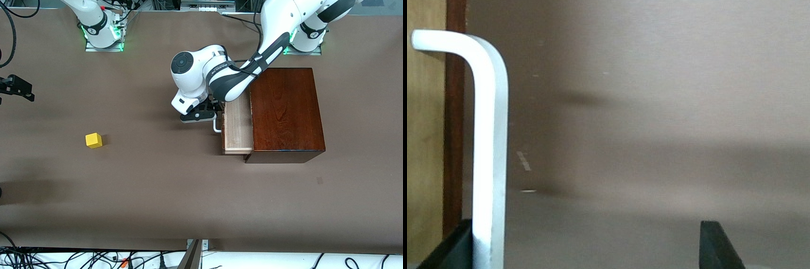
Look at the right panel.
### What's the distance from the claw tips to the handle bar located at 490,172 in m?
Roughly 0.060 m.

